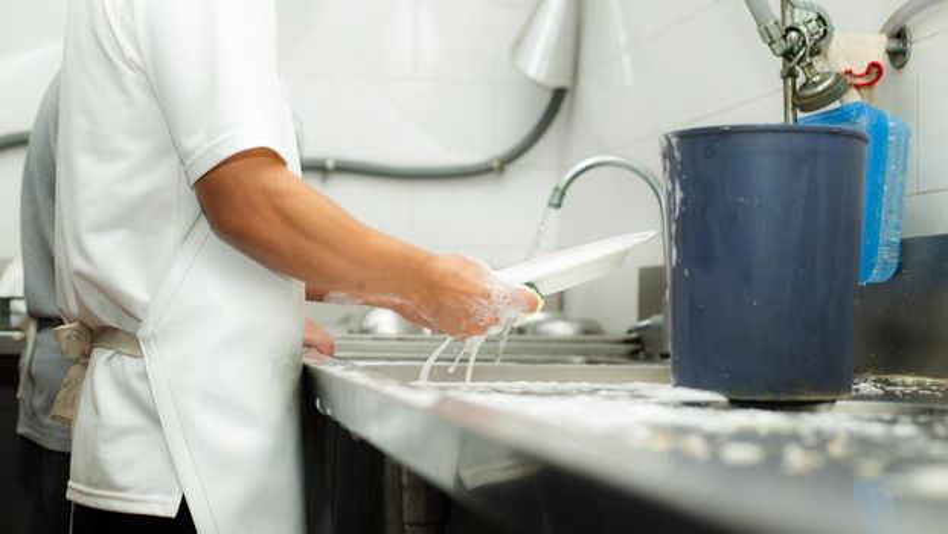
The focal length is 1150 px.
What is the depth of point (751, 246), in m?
0.966
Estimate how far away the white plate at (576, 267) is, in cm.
126.7
